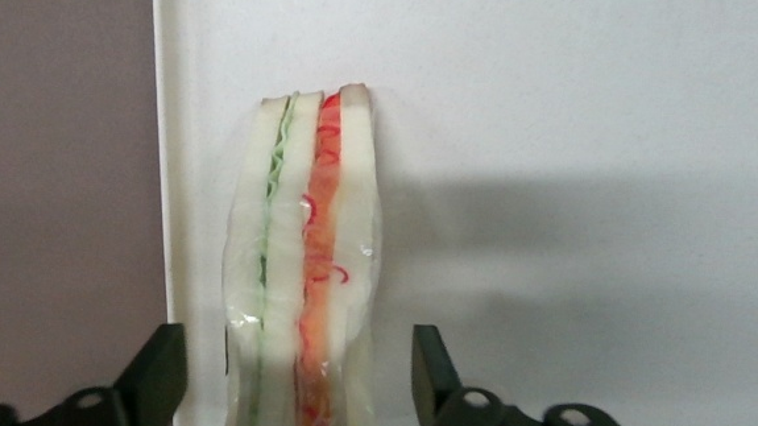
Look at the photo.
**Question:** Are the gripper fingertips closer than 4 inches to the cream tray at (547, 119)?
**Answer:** No.

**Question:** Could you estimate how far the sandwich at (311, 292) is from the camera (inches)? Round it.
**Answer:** The camera is separated from the sandwich at (311, 292) by 6 inches.

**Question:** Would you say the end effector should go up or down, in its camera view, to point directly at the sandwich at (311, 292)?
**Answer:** In the wrist camera image, pointing straight at the sandwich at (311, 292) requires the gripper to move up.

